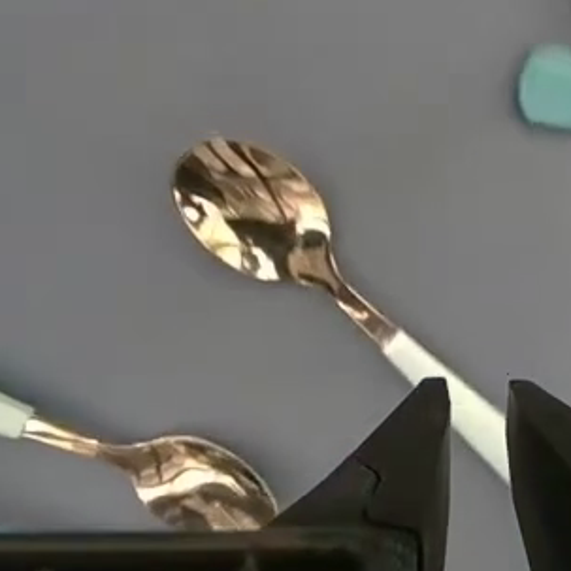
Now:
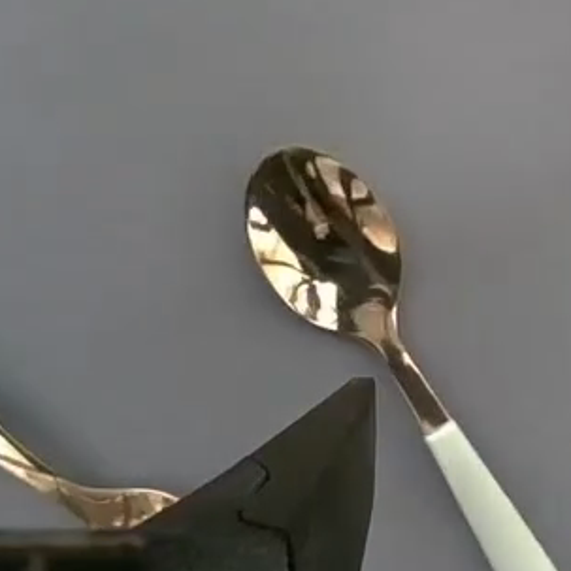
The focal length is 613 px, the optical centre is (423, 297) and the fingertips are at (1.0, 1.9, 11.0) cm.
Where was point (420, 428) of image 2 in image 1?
[375, 343]
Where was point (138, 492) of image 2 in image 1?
[163, 441]
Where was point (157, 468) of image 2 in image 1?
[170, 416]
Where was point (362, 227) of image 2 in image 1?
[280, 195]
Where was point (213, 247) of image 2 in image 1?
[155, 231]
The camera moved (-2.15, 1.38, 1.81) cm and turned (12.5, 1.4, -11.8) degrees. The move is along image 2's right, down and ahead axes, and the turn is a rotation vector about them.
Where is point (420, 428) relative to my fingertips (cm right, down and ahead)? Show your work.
Match in image 1: (375, 343)
Lens distortion: small
Corrected for the turn = (375, 343) rotated by (-12.5, -1.4, 11.8) degrees = (335, 468)
Shift in x = 335 - 420 = -85 px
Pixels from centre = 335 - 423 = -88 px
Depth = (focal length * move right - pixels from centre * move ahead) / shift = (613 * (-2.15) - (-88) * 1.81) / (-85) = (-1317.95 - (-159.28)) / (-85) = -1158.67 / (-85) = 13.6 cm
Right of the camera = (x - centre x) * depth / focal length = (420 - 423) * 13.6 / 613 = -0.1 cm
Down from the camera = (y - centre y) * depth / focal length = (428 - 297) * 13.6 / 613 = 2.9 cm
From the fingertips = (right, down, depth) - fingertips = (-0.1, 2.9, 13.6) - (1.0, 1.9, 11.0) = (-1.1, 1.0, 2.6) cm
Would closing now pinch that exact spot? no
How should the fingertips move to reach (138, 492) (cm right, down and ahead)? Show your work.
Match in image 1: (163, 441)
Lens distortion: small
Corrected for the turn = (163, 441) rotated by (-12.5, -1.4, 11.8) degrees = (86, 529)
Shift in x = 86 - 138 = -52 px
Pixels from centre = 86 - 423 = -337 px
Depth = (focal length * move right - pixels from centre * move ahead) / shift = (613 * (-2.15) - (-337) * 1.81) / (-52) = (-1317.95 - (-609.97)) / (-52) = -707.98 / (-52) = 13.6 cm
Right of the camera = (x - centre x) * depth / focal length = (138 - 423) * 13.6 / 613 = -6.3 cm
Down from the camera = (y - centre y) * depth / focal length = (492 - 297) * 13.6 / 613 = 4.3 cm
From the fingertips = (right, down, depth) - fingertips = (-6.3, 4.3, 13.6) - (1.0, 1.9, 11.0) = (-7.3, 2.4, 2.6) cm
Would closing now pinch that exact spot? no
